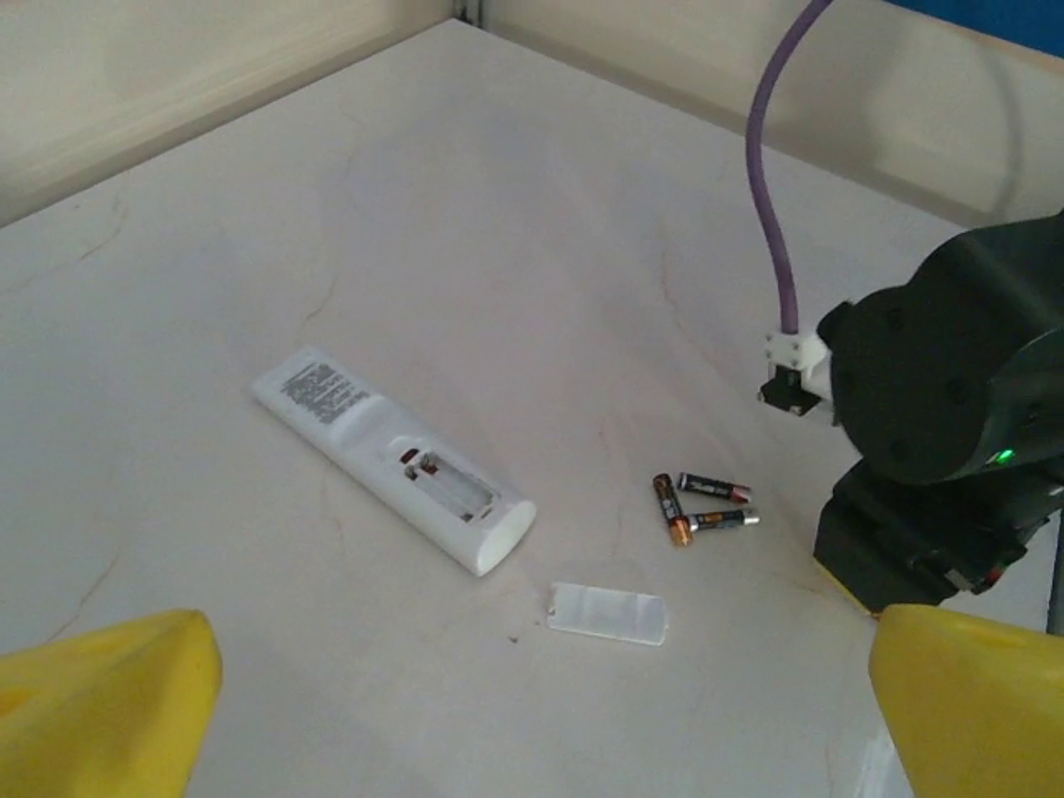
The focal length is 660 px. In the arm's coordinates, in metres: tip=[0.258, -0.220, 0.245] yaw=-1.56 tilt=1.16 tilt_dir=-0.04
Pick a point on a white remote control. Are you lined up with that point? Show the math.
White remote control: pixel (474, 516)
Where the gripper would land if lowered straight down: below the picture
Gap right in the picture ≈ -0.013 m
Gap up in the picture ≈ 0.140 m
Picture right, in the arm's axes = (cos(yaw), sin(yaw)) = (cos(-1.56), sin(-1.56)) = (0.011, -1.000)
Picture up, in the arm's axes = (-sin(yaw), cos(yaw)) = (1.000, 0.011)
Move = gap right × picture right + gap up × picture up = -0.013 × (0.011, -1.000) + 0.140 × (1.000, 0.011) = (0.140, 0.015) m
Target = tip + move = (0.258, -0.220) + (0.140, 0.015) = (0.398, -0.205) m
Length of the move = √(0.140² + 0.015²) = 0.141 m
Lined up (within 0.02 m)? 0.141 ≥ 0.02, so no
